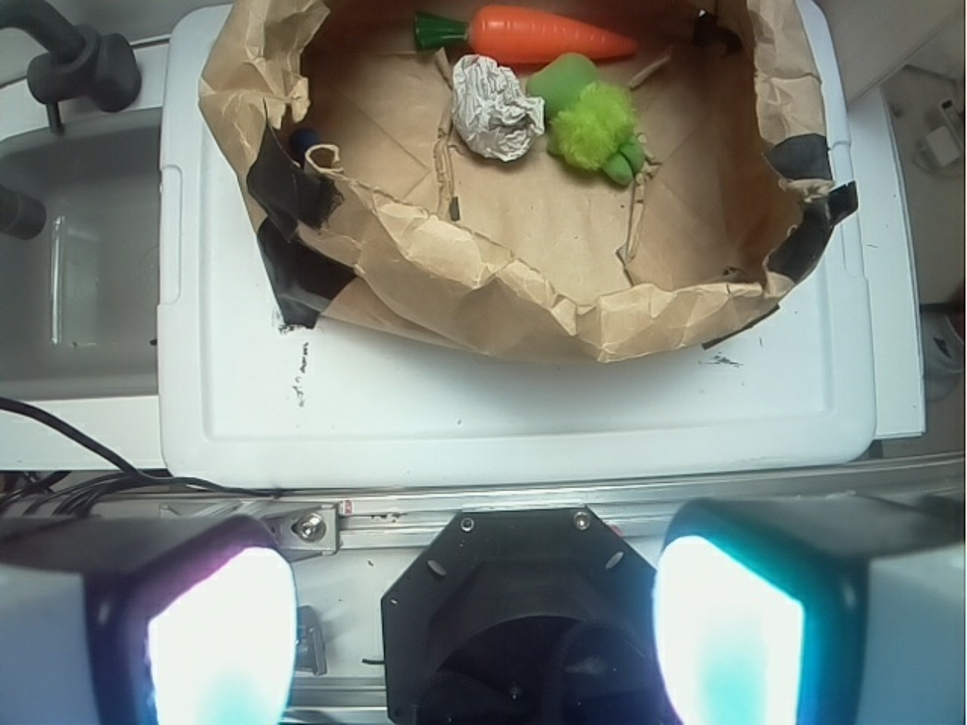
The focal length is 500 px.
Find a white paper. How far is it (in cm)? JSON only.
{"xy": [494, 104], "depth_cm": 25.1}
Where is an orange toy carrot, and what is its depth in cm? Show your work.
Location: (549, 32)
Opposite edges: (416, 34), (618, 34)
Apparent size = 618 - 416 = 202 px
Physical size: about 11.4 cm
Depth = focal length * physical size / apparent size = 500 * 11.4 / 202 = 28.2 cm
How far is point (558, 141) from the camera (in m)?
0.267
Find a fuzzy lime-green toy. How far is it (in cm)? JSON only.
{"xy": [594, 120], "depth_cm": 25.4}
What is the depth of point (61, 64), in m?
0.278
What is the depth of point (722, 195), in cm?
27.0
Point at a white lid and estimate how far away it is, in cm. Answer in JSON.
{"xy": [500, 416], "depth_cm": 27.4}
